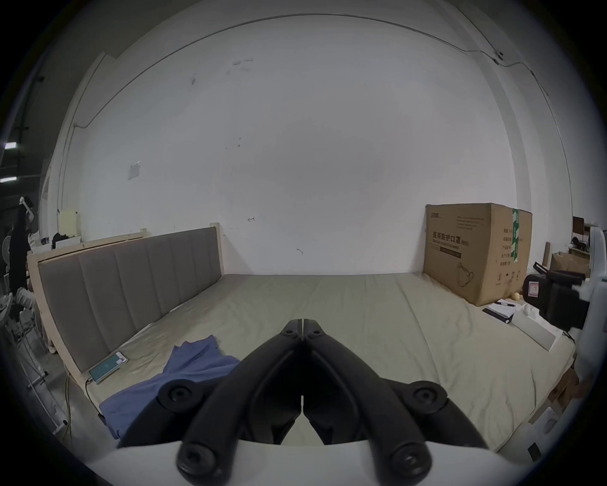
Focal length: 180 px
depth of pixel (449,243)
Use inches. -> 33.2 inches.
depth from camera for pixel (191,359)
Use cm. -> 39.1 centimeters.
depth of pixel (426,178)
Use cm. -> 105.6 centimeters.
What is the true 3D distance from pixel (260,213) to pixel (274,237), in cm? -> 19.2 centimeters.
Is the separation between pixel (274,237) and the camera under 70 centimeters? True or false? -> False.
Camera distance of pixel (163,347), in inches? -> 16.1 inches.
